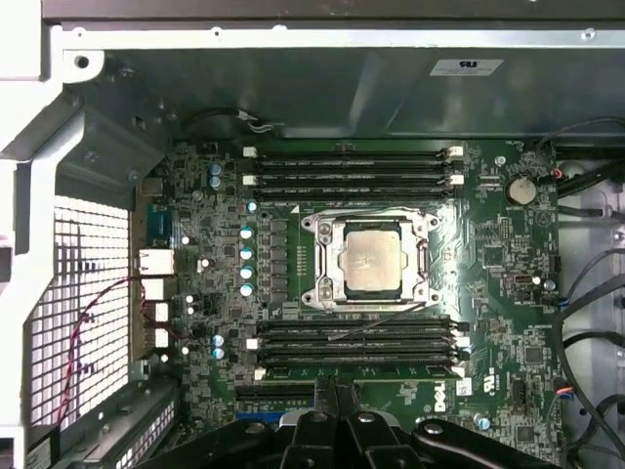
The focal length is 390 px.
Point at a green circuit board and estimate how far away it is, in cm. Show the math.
Pixel: (491, 259)
Endpoints: (180, 293), (557, 301)
Size in pixels = sqrt((557 - 180)**2 + (301 - 293)**2) = 377 px
True size ~ 28.1 cm
Distance = focal length * true size / size in pixels = 390 * 28.1 / 377 = 29.1 cm
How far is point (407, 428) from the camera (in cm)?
28.5
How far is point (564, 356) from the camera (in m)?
0.282
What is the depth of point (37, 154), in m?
0.152
